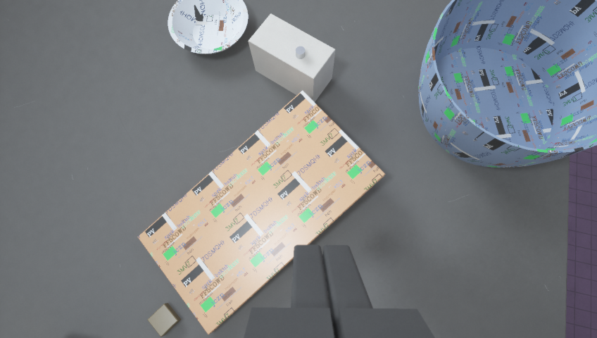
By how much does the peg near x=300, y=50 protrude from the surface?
0.7 cm.
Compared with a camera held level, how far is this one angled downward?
73°.
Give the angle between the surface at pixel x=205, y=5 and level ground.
52°.
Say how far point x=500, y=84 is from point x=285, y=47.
21.7 cm.
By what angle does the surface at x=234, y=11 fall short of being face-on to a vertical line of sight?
53°.
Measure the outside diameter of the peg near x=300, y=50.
0.9 cm.
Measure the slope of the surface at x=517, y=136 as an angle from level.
0°.
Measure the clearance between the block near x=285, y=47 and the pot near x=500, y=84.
7.7 cm.
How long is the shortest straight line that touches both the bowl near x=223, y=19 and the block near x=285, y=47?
2.5 cm.
